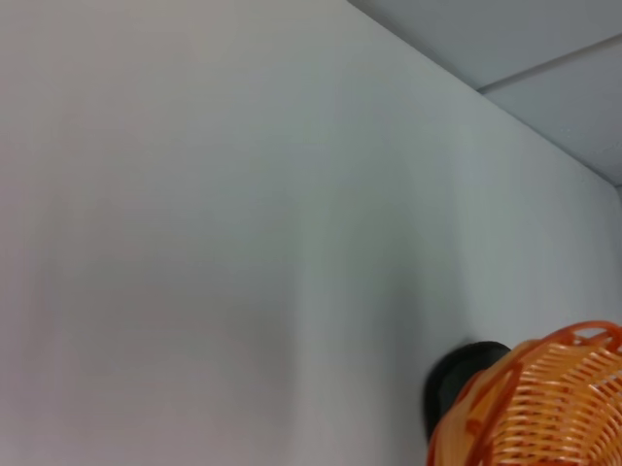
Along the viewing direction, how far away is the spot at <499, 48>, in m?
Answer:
around 0.478 meters
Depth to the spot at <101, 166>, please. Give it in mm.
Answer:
around 288 millimeters
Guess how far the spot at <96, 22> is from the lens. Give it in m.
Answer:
around 0.298 meters
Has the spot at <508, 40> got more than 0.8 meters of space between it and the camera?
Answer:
no
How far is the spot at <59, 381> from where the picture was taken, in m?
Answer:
around 0.260 meters
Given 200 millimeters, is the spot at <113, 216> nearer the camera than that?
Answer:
no
